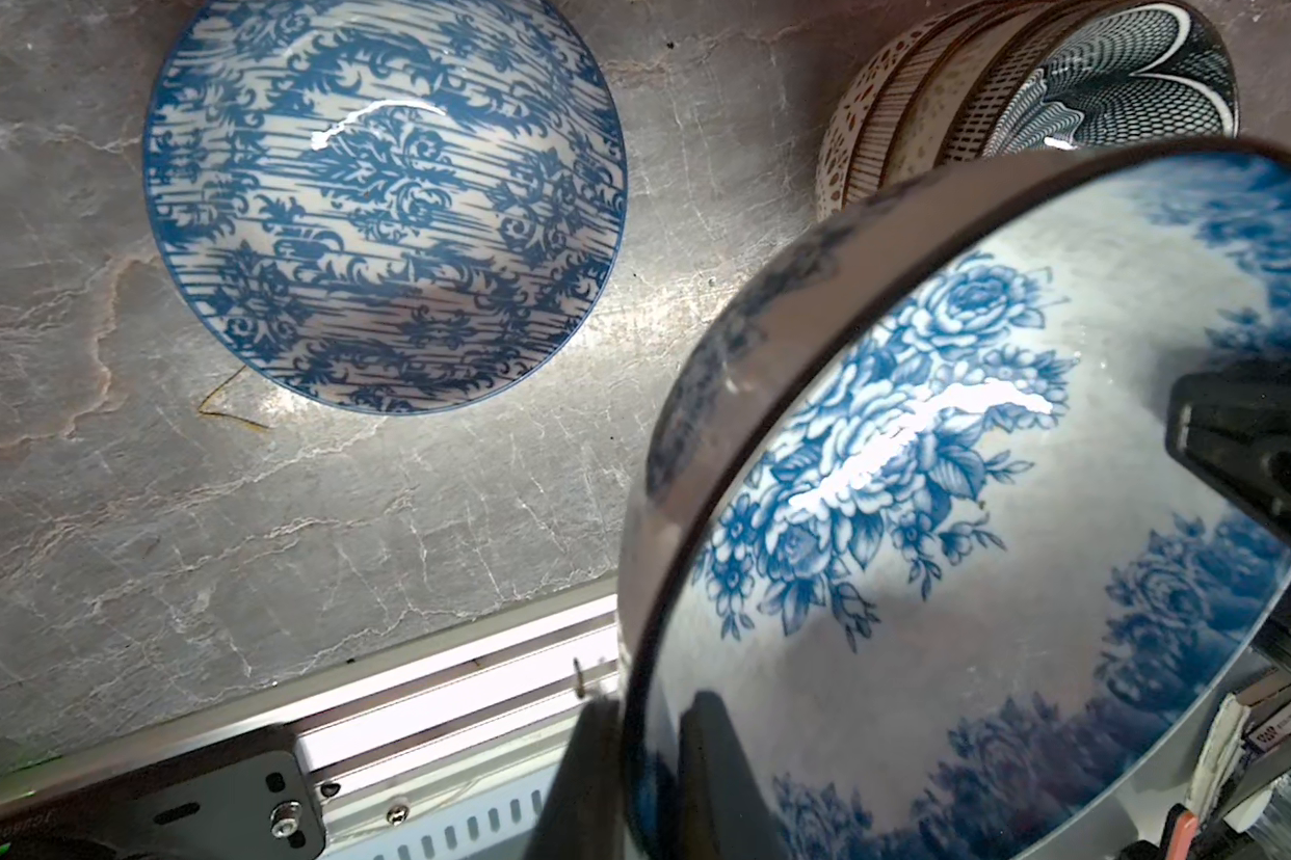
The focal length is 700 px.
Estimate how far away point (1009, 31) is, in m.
0.196
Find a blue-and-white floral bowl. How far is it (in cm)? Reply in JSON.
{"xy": [386, 153], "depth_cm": 22.0}
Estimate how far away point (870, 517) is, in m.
0.143
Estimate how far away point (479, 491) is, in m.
0.287
